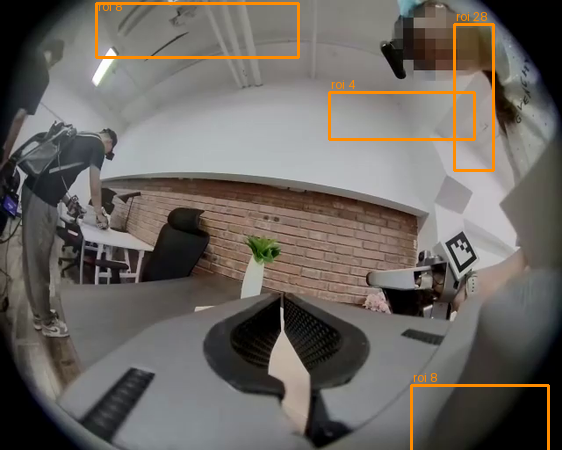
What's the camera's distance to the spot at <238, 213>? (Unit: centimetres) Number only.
94.6
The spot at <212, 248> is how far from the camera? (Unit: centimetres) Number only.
89.8
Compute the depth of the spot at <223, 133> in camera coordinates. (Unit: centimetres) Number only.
99.8
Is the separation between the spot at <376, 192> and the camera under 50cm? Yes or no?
No
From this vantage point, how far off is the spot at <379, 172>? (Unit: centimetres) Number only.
77.5
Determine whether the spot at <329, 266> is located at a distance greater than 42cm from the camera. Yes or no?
Yes
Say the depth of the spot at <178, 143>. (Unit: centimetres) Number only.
105.7
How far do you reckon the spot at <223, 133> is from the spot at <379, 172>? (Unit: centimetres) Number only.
131.8
